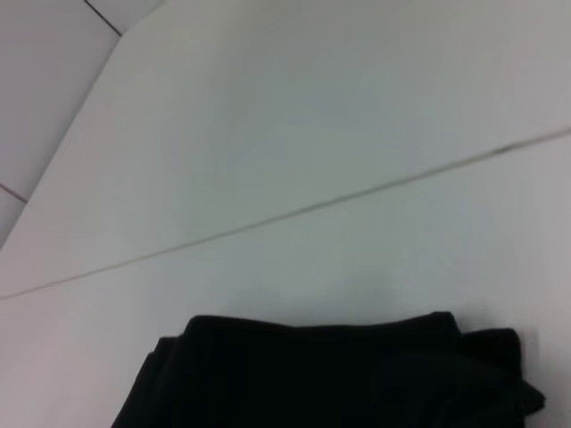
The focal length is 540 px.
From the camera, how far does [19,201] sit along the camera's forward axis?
0.816 meters

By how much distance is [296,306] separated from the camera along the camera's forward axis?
1.138ft

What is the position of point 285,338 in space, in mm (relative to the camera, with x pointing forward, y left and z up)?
(315, 3, -71)

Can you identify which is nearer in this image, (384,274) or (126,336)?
(384,274)

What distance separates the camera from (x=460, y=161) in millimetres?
330

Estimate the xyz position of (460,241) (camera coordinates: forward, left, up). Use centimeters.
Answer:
(29.7, -9.3, -1.4)

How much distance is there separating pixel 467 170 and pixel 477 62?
94 millimetres

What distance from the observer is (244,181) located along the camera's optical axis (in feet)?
1.547

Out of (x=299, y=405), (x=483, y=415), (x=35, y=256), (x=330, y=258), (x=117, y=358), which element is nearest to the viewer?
(x=483, y=415)

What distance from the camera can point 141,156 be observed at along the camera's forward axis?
2.116 ft

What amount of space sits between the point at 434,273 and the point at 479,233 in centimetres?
3.2

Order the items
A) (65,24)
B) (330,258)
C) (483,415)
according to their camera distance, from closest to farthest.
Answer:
1. (483,415)
2. (330,258)
3. (65,24)

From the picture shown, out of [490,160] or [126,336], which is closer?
[490,160]

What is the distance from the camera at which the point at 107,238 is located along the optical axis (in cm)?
57.5

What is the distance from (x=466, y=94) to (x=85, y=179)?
53.0 centimetres

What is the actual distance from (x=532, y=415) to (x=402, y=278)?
10.1cm

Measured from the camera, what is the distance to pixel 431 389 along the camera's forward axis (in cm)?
24.7

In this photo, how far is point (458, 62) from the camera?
0.385 meters

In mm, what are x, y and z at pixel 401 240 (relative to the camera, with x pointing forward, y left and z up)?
(323, -67, -14)

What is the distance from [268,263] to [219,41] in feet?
1.343

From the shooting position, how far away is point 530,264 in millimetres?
265

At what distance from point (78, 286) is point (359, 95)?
1.120ft

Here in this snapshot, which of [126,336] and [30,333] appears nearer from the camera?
[126,336]
